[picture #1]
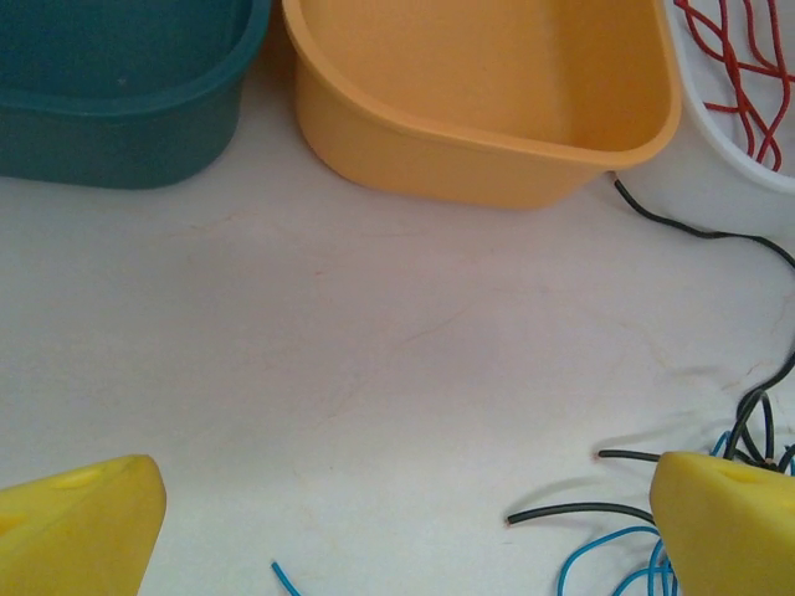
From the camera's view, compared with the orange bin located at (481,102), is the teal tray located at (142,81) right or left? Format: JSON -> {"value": "left"}
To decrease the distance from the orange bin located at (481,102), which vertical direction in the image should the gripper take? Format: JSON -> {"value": "up"}
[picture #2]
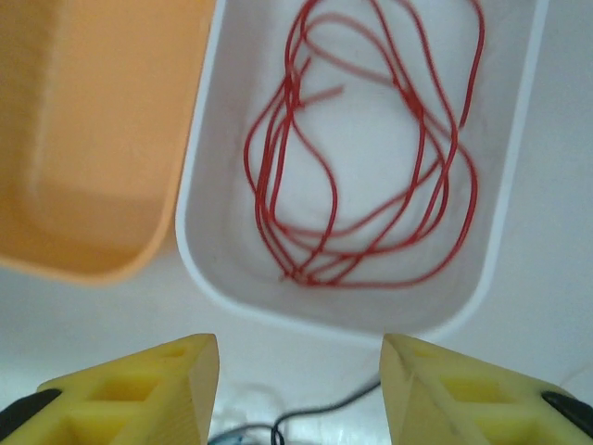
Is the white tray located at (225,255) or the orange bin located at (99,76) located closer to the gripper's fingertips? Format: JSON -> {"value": "white tray"}
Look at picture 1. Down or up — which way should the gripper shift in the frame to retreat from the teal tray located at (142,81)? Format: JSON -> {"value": "down"}
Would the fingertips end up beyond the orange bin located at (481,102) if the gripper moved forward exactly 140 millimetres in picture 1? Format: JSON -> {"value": false}
